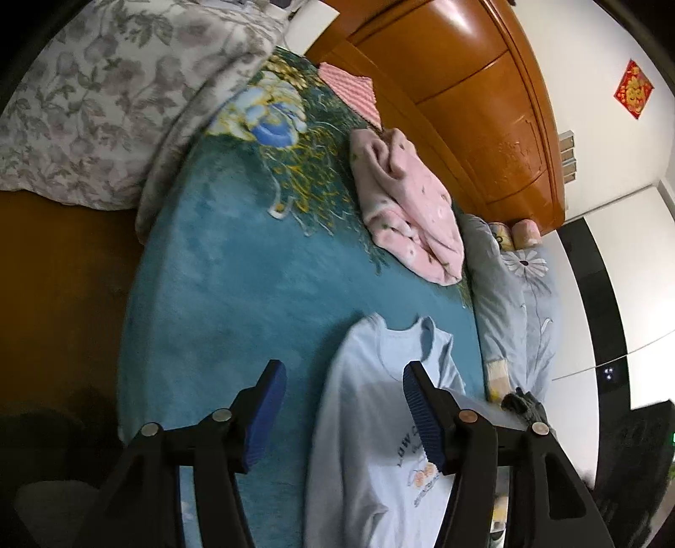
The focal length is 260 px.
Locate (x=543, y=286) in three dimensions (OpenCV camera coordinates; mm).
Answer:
(896, -43, 882)

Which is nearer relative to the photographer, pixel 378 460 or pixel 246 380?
pixel 246 380

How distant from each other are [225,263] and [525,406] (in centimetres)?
63.7

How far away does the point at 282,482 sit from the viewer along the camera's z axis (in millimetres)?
165

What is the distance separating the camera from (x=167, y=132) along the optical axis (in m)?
0.26

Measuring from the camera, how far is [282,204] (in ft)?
0.85

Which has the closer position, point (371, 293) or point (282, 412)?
point (282, 412)

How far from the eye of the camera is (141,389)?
122 mm

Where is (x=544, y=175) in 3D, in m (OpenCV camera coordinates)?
(0.878, -0.522, 0.756)

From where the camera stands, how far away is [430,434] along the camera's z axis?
0.264ft

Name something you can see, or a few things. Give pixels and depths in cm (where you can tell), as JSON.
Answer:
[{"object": "grey flowered quilt", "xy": [106, 96]}, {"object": "orange wooden headboard", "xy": [476, 122], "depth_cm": 59.8}, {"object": "pink garment", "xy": [404, 206], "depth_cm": 34.6}, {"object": "light blue shirt", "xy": [375, 422], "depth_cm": 25.8}]

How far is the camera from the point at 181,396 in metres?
0.14

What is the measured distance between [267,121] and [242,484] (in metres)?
0.39

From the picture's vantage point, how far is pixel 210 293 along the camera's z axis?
0.586 feet

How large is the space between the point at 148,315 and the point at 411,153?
43.4 cm

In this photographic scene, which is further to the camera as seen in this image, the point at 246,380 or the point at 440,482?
the point at 440,482

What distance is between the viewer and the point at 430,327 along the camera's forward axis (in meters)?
0.40

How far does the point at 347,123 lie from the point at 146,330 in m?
0.50
